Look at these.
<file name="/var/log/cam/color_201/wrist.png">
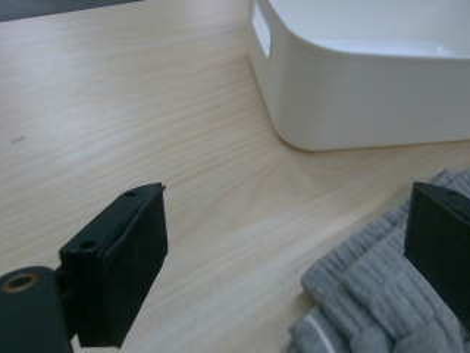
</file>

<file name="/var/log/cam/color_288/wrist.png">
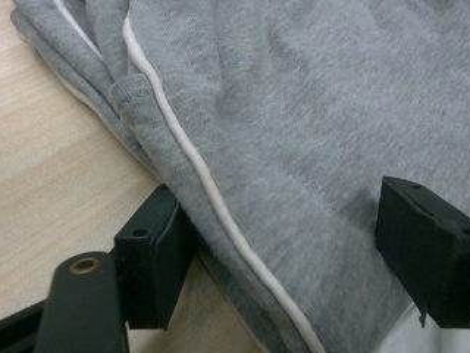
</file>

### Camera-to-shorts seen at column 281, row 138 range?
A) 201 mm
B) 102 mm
B)

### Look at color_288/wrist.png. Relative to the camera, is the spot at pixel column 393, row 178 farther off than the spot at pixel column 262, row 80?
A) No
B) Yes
A)

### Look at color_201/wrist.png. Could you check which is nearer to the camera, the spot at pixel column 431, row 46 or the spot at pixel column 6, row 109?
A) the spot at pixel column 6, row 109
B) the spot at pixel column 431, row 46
A)

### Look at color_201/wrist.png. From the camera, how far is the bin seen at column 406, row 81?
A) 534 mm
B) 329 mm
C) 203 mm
C)

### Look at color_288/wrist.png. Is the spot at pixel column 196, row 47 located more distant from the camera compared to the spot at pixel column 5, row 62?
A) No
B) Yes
A)

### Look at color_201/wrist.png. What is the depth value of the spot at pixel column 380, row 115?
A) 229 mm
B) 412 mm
A)

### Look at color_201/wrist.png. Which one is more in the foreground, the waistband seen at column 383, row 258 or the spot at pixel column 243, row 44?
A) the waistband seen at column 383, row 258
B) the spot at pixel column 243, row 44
A)

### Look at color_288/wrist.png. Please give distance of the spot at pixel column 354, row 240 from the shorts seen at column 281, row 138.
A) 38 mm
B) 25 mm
A)

